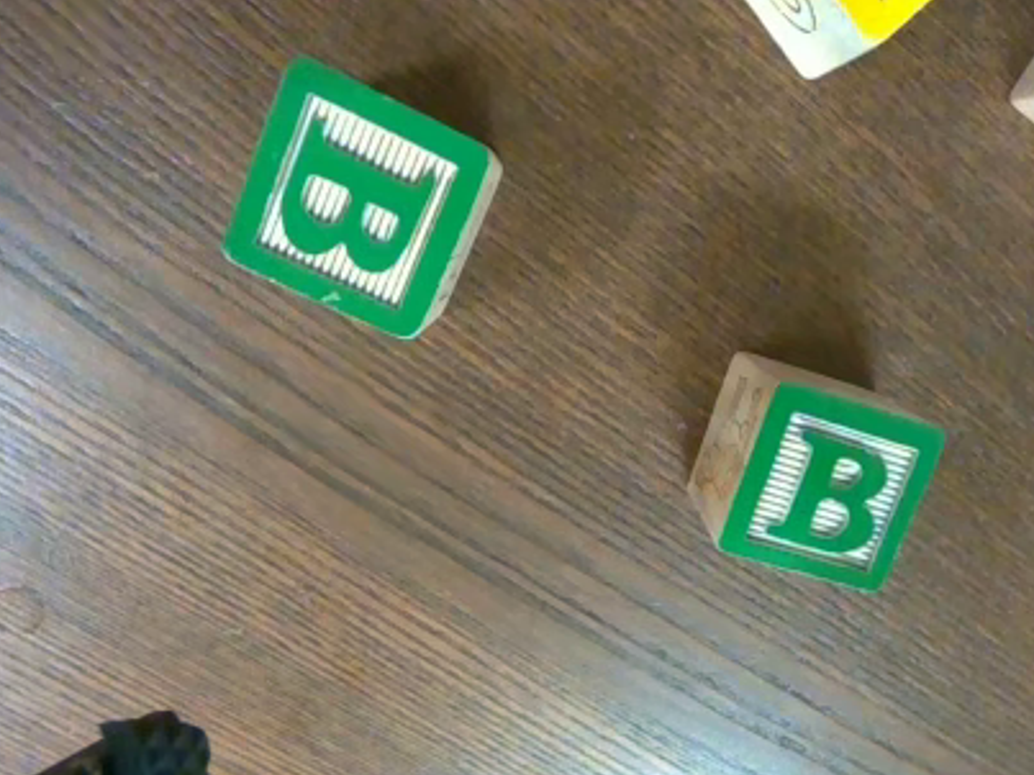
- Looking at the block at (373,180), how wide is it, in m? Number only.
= 0.032
